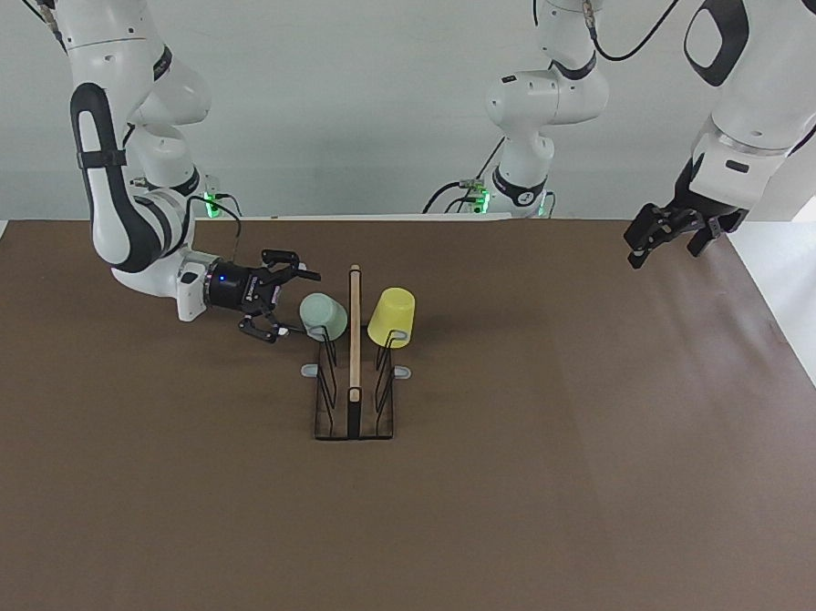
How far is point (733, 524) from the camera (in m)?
0.88
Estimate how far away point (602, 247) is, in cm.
120.8
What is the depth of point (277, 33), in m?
1.52
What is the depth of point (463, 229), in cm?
124.3
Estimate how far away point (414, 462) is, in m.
0.92
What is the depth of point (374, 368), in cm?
103.2
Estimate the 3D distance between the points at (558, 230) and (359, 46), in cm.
78.4
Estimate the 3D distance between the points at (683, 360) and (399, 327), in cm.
55.8
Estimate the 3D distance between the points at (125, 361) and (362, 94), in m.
1.10
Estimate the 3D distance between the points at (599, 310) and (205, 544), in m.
0.84
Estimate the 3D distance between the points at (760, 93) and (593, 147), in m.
1.45
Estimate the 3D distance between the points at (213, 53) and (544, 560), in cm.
148.4
